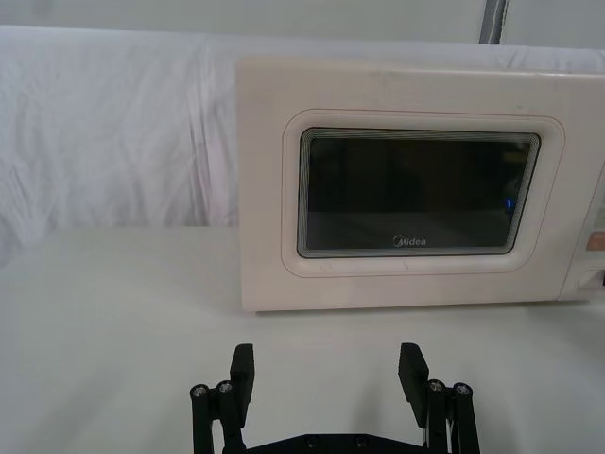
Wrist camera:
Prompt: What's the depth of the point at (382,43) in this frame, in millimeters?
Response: 620

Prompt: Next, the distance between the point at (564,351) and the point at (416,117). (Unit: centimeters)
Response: 26.3

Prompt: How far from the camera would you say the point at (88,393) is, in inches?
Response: 11.8

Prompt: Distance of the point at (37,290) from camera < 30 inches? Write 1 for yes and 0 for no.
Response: 1

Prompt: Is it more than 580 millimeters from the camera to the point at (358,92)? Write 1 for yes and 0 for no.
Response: 0

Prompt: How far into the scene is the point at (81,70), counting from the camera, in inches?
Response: 22.9

